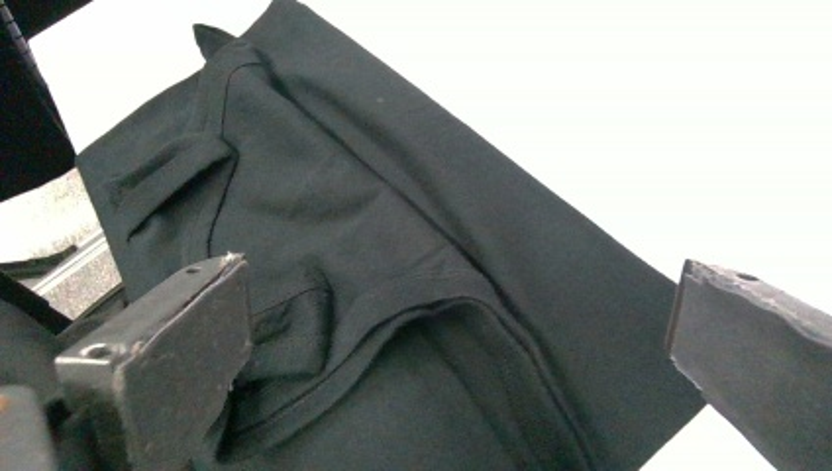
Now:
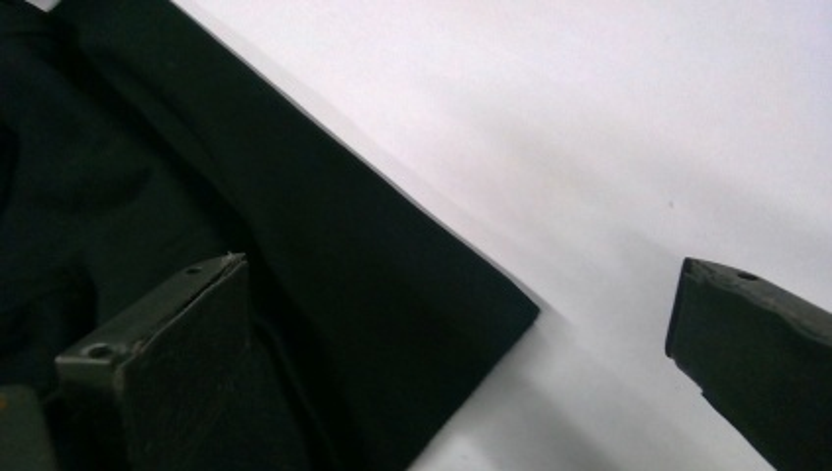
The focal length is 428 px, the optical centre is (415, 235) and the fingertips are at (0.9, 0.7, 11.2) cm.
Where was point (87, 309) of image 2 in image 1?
[328, 306]
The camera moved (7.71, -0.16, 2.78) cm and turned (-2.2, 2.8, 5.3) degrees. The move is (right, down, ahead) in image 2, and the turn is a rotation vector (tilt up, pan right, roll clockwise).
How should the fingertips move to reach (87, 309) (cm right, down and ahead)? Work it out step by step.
Same point in image 1: (328, 306)
Lens distortion: small
With the camera's turn undone = (328, 306) rotated by (2.2, -2.8, -5.3) degrees = (313, 299)
Disparity in x = 313 - 87 = 226 px
Pixels from centre = 313 - 415 = -102 px
Depth = (focal length * move right - pixels from centre * move ahead) / disparity = (428 * 7.71 - (-102) * 2.78) / 226 = (3299.88 - (-283.56)) / 226 = 3583.44 / 226 = 15.9 cm
Right of the camera: about -12.4 cm
Down from the camera: about 2.8 cm
From the fingertips = (right, down, depth) - fingertips = (-12.4, 2.8, 15.9) - (0.9, 0.7, 11.2) = (-13.3, 2.1, 4.7) cm
Would closing now pinch that exact spot? no
